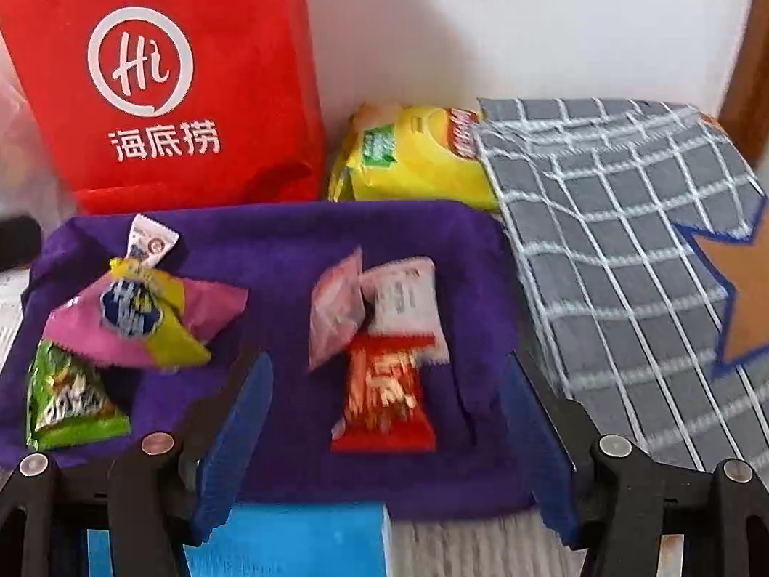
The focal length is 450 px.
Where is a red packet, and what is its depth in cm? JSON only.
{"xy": [385, 394], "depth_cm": 23.3}
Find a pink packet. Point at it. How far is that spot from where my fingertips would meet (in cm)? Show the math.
Where the fingertips would meet: pixel (390, 365), depth: about 12.9 cm
Pink packet: pixel (335, 315), depth: about 25.3 cm
Forward = object depth - fingertip depth = 25.3 - 12.9 = 12.4 cm
Right of the fingertips: about -3.1 cm
Down from the fingertips: about 0.5 cm
Distance = sqrt(forward^2 + right^2 + down^2) = sqrt(12.4^2 + (-3.1)^2 + 0.5^2) = 12.8 cm
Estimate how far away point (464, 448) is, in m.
0.218
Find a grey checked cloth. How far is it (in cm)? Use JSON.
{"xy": [654, 256], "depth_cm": 29.0}
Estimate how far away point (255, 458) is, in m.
0.223
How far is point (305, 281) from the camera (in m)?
0.311
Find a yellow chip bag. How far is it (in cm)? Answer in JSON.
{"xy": [414, 161], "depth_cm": 34.7}
